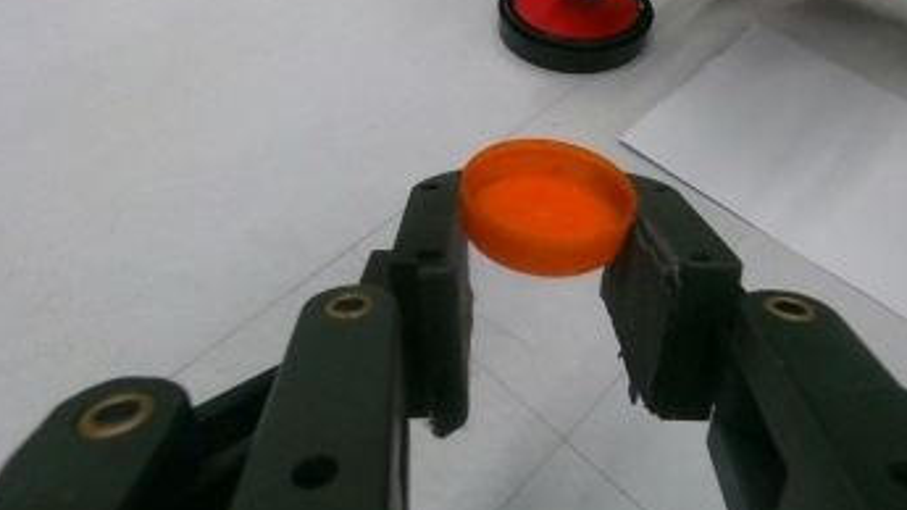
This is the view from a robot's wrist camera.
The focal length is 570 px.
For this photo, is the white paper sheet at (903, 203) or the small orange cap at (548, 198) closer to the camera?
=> the small orange cap
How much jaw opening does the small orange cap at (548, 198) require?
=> 3.0 cm
